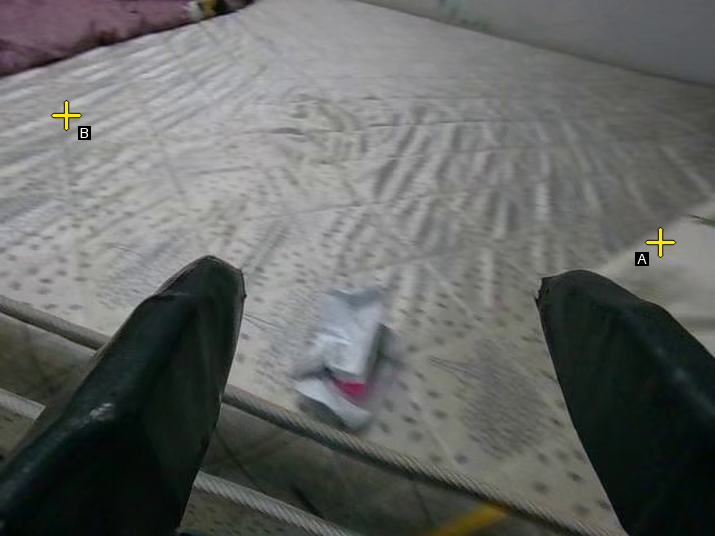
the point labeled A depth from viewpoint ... 37cm.
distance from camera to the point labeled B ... 56cm.
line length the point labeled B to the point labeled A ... 66cm.
